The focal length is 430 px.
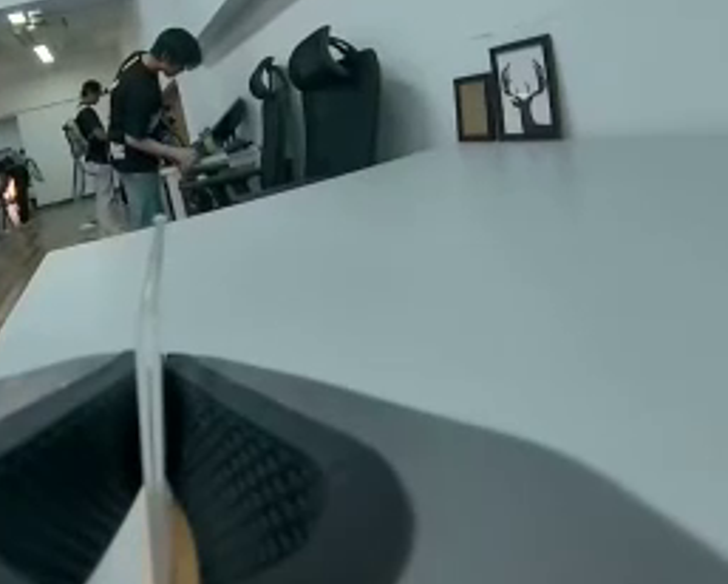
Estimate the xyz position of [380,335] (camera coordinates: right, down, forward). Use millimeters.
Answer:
(13, 33, 348)

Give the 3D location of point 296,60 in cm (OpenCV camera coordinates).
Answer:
(-17.5, -71.4, 122.6)

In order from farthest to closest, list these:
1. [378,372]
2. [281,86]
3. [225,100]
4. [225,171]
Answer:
[225,100] > [225,171] > [281,86] > [378,372]

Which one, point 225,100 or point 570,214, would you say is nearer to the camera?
point 570,214

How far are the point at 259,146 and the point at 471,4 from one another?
146.7 cm

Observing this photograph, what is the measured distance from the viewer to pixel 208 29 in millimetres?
1840

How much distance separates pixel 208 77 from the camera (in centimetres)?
247.4

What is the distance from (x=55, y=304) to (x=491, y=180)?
655mm

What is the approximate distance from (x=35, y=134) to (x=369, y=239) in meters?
4.538

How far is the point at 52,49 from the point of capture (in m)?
3.061

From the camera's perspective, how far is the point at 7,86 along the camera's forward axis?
294.0cm

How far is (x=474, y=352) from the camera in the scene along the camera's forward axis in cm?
31.3

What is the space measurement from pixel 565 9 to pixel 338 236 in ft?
2.007

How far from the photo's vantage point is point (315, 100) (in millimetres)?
1335

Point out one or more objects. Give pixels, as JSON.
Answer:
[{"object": "person", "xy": [145, 109]}]

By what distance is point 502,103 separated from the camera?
3.022 feet

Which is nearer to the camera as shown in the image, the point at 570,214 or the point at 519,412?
the point at 519,412

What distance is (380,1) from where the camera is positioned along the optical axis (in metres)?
1.045
